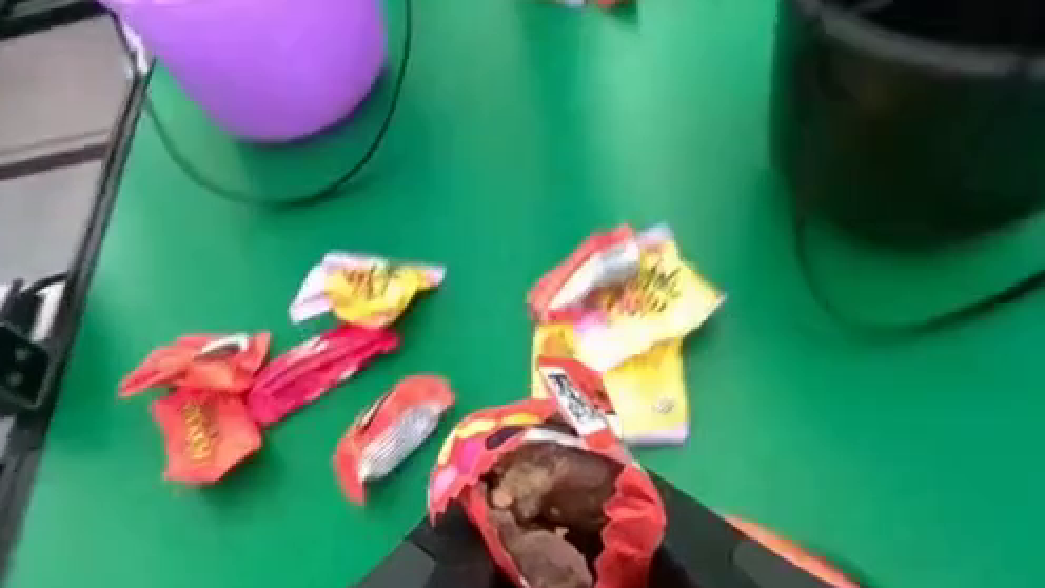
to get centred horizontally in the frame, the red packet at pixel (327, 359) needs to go right.
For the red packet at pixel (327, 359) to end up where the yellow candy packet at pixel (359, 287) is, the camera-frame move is 2cm right, 4cm up and 1cm forward.
